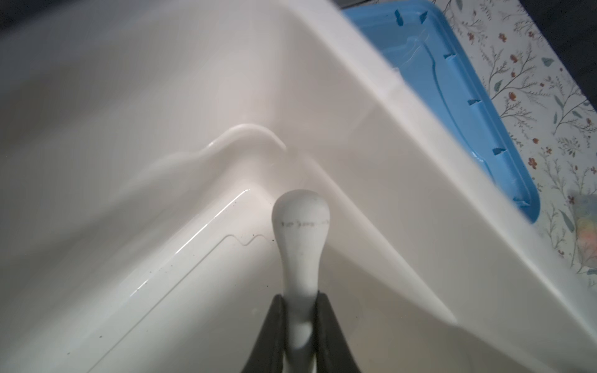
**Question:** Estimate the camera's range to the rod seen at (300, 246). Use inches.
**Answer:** The camera is 3.2 inches from the rod seen at (300, 246).

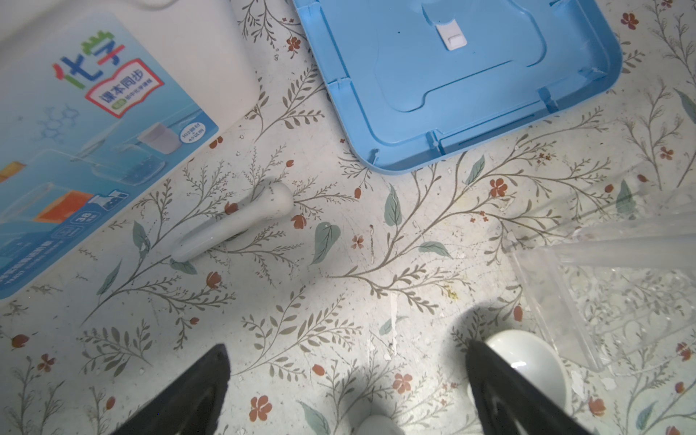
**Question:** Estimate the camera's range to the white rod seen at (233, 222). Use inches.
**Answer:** The camera is 7.2 inches from the white rod seen at (233, 222).

